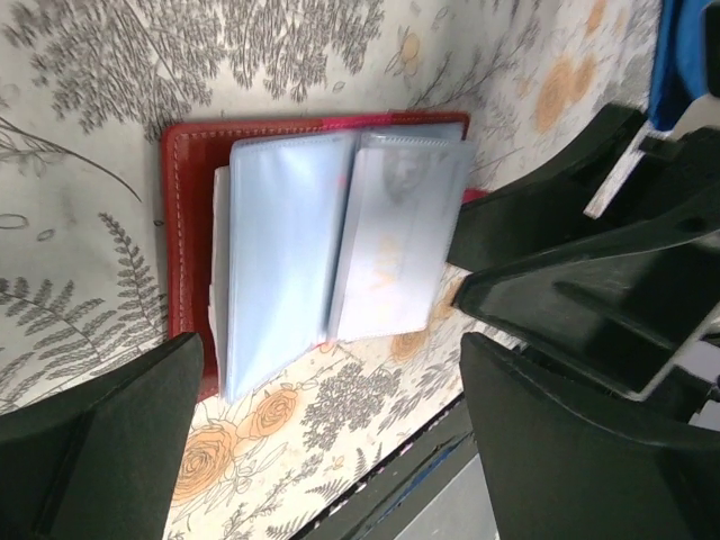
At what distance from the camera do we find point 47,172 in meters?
0.12

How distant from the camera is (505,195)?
22.3 centimetres

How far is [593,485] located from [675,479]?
1.9cm

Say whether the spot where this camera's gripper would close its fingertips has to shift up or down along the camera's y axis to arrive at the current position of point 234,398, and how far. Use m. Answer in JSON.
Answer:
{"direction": "down", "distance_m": 0.027}

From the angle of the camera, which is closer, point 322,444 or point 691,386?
point 322,444

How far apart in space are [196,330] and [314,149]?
74 millimetres

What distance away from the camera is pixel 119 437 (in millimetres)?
90

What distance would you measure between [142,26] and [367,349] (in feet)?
0.62

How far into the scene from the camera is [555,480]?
8.7cm

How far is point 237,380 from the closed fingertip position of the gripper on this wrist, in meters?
0.05

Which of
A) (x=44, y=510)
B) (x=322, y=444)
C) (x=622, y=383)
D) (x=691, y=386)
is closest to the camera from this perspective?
(x=44, y=510)

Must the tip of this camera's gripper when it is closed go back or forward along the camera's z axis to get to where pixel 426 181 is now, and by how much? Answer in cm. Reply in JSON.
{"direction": "forward", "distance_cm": 5.9}

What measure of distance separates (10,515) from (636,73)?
0.48 metres

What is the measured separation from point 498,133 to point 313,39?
0.492 feet

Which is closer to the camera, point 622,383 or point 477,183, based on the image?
point 622,383

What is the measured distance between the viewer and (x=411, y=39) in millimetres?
194

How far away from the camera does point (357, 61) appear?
17.8 centimetres

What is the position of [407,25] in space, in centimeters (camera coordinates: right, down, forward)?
(1.8, -9.5, 18.9)

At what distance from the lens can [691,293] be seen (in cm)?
17.4

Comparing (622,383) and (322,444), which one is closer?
(622,383)

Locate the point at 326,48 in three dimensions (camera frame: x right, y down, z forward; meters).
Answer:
(-0.011, -0.075, 0.165)

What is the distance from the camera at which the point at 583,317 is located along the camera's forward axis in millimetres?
180

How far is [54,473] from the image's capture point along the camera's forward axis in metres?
0.07

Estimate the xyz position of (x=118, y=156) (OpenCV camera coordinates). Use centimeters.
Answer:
(-6.6, -3.1, 12.8)

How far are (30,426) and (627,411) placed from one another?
0.10 m

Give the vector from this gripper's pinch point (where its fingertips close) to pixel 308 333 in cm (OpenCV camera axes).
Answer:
(-1.3, 0.7, 5.5)

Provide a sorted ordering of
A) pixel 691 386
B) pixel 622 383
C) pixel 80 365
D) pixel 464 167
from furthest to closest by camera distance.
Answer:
1. pixel 691 386
2. pixel 464 167
3. pixel 622 383
4. pixel 80 365
